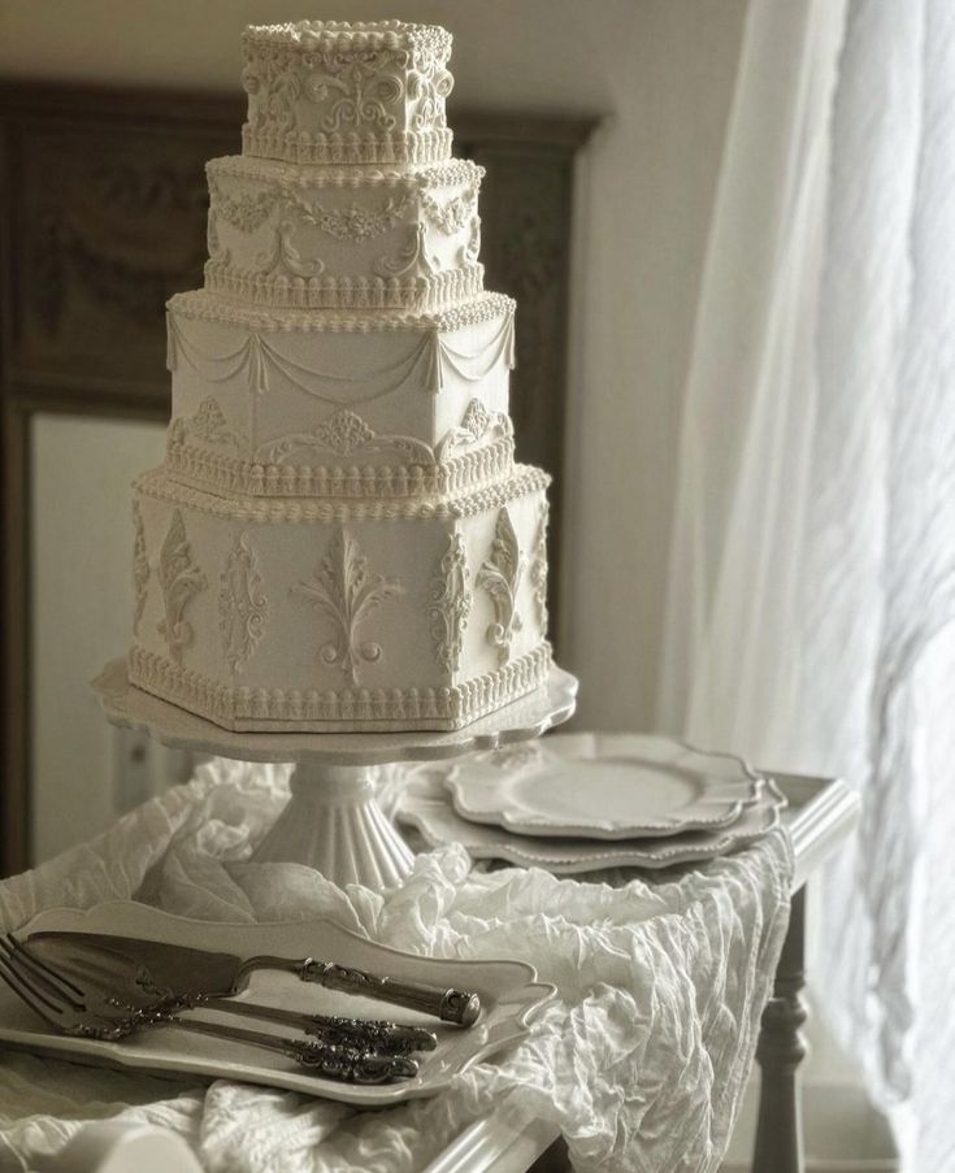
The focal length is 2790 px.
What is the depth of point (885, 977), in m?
2.478
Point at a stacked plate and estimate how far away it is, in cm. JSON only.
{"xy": [593, 803], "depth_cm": 193.5}
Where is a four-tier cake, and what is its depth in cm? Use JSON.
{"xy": [342, 421], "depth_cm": 172.9}
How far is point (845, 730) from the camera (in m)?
2.559
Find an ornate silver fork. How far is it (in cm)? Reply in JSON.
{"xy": [156, 991], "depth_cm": 160.1}
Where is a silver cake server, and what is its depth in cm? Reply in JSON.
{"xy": [235, 974], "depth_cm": 161.6}
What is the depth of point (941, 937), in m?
2.434
